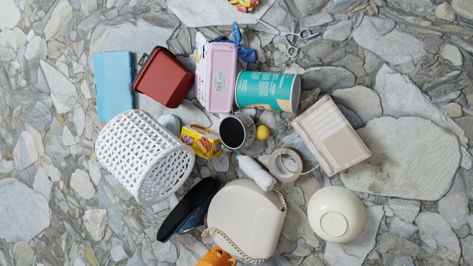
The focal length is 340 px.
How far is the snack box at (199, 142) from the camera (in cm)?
96.9
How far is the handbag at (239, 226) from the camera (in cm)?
94.6
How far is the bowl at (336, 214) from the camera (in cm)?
86.2
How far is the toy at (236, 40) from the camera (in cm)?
91.2
